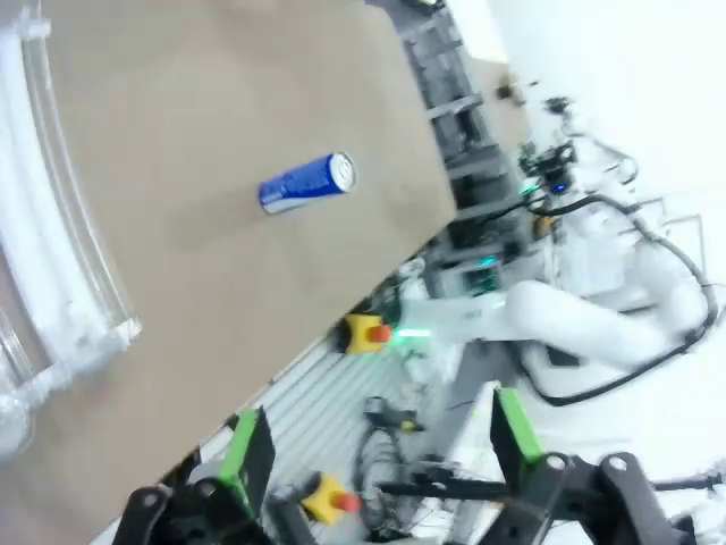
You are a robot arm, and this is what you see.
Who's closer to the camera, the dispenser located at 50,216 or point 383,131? the dispenser located at 50,216
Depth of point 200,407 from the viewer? 43.4 cm
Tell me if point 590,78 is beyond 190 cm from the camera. yes
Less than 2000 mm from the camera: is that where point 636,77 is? no
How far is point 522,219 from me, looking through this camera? 239.7 cm
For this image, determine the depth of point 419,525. 92.5 cm
